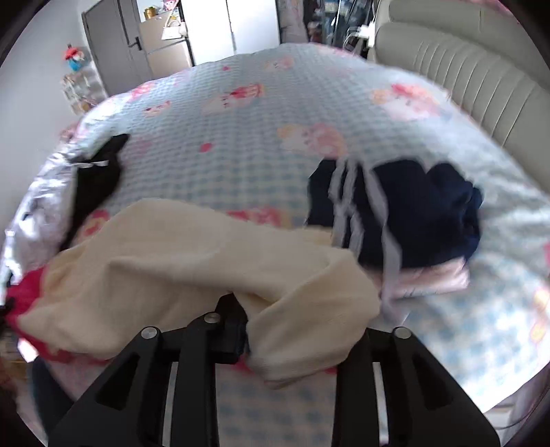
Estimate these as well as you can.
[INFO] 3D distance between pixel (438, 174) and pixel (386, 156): 14.0 cm
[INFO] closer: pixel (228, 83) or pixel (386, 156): pixel (386, 156)
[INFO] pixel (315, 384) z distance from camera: 18.0 cm
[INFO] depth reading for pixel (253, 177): 36.7 cm
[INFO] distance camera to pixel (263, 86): 60.4 cm
